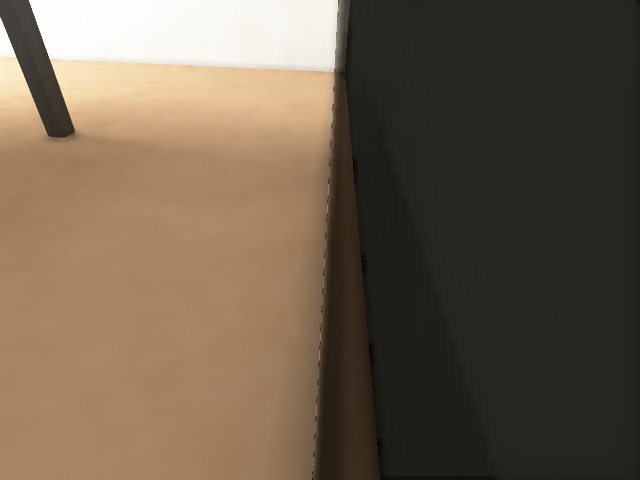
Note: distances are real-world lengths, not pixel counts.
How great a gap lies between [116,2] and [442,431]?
106.92 inches

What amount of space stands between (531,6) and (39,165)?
106.2cm

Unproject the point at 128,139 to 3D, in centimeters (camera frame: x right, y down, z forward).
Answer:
(-56.5, -29.6, 103.0)

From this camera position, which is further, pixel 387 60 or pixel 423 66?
pixel 387 60

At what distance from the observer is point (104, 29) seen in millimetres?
2138

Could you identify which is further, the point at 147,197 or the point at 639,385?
the point at 147,197

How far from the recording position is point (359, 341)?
43.9 centimetres

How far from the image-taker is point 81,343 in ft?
1.384

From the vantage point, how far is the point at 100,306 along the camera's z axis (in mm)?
473

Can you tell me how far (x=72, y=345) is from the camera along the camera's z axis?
0.419 metres

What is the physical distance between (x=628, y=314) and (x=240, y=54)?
2.479 m

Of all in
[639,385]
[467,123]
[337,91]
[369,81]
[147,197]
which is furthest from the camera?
[337,91]

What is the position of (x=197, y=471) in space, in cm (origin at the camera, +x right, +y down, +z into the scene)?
(-10.9, 20.7, 31.2)

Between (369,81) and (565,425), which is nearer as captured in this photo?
(565,425)

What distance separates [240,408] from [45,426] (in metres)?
0.186

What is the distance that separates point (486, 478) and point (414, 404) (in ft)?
0.317

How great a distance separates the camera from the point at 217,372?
395mm

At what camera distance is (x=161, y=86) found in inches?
65.54

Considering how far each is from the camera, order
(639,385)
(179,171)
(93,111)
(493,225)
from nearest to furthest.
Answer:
1. (639,385)
2. (493,225)
3. (179,171)
4. (93,111)

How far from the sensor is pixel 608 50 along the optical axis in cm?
7.7

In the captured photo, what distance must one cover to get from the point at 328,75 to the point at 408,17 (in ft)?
6.439

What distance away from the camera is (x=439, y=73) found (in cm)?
20.1

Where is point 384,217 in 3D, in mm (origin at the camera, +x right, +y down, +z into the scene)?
(68, -24, 368)
